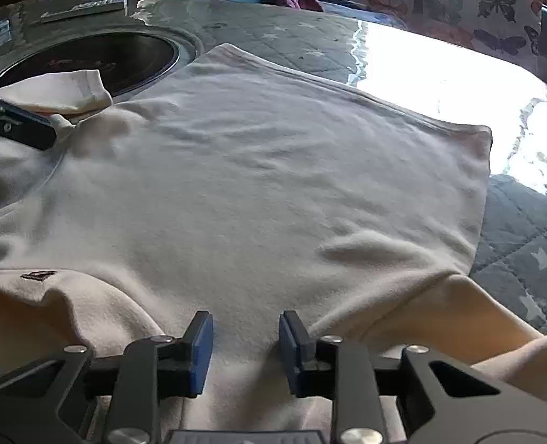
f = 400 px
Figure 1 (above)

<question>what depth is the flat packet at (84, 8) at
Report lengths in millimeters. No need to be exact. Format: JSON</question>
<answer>{"result_mm": 565}</answer>
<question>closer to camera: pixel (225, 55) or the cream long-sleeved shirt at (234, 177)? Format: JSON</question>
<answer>{"result": "cream long-sleeved shirt at (234, 177)"}</answer>
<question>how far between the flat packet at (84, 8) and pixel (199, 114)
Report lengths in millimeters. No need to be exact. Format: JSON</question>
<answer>{"result_mm": 471}</answer>
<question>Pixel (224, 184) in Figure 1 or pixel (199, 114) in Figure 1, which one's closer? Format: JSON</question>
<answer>{"result": "pixel (224, 184) in Figure 1"}</answer>
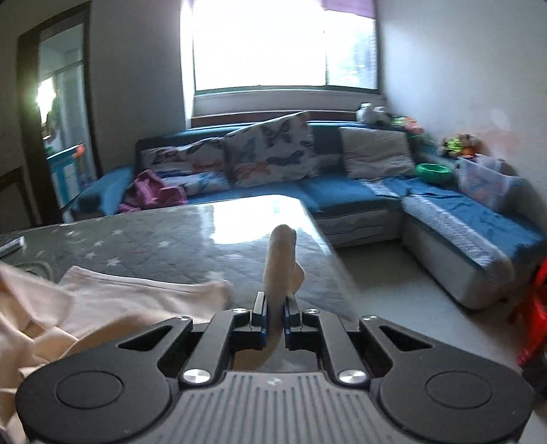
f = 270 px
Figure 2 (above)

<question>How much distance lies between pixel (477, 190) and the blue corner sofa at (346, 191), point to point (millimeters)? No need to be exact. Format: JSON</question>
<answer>{"result_mm": 929}</answer>
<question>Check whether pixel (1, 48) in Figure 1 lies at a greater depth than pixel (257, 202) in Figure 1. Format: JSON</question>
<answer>{"result": true}</answer>
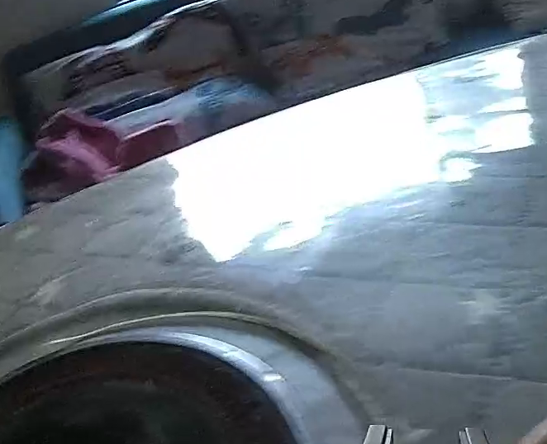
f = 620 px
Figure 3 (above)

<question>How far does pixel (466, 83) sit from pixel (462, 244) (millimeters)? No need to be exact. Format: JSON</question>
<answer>{"result_mm": 246}</answer>
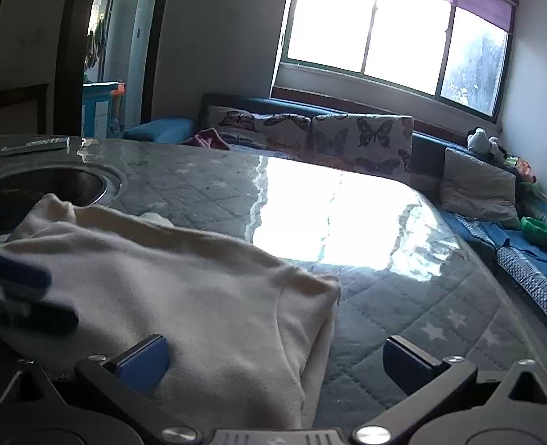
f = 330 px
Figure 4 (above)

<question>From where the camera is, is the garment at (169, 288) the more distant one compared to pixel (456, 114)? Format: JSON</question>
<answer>{"result": false}</answer>
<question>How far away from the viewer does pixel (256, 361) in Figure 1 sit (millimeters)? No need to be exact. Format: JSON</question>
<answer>{"result_mm": 161}</answer>
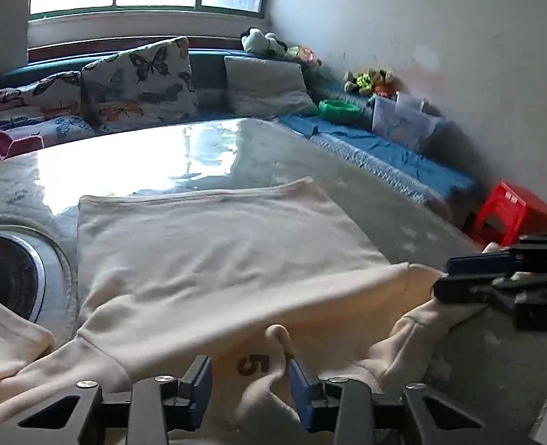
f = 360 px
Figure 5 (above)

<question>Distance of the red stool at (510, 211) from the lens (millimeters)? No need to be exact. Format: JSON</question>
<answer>{"result_mm": 1274}</answer>
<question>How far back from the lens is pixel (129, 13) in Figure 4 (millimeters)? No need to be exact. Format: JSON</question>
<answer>{"result_mm": 3361}</answer>
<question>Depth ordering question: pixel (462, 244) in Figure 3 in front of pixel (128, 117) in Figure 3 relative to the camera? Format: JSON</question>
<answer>{"result": true}</answer>
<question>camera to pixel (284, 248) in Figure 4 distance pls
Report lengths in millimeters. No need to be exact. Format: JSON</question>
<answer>{"result_mm": 305}</answer>
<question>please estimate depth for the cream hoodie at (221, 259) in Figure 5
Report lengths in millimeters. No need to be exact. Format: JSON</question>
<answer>{"result_mm": 300}</answer>
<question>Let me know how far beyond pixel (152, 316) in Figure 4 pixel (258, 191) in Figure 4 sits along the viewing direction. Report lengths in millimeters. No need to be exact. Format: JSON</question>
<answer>{"result_mm": 277}</answer>
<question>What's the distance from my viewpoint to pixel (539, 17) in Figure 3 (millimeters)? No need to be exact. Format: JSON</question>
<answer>{"result_mm": 1832}</answer>
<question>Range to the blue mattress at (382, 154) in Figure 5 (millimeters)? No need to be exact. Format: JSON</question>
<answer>{"result_mm": 1786}</answer>
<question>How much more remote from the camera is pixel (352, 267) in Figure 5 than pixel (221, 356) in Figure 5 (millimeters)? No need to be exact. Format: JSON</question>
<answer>{"result_mm": 136}</answer>
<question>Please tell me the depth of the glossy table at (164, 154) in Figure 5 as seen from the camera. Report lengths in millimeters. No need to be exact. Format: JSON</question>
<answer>{"result_mm": 511}</answer>
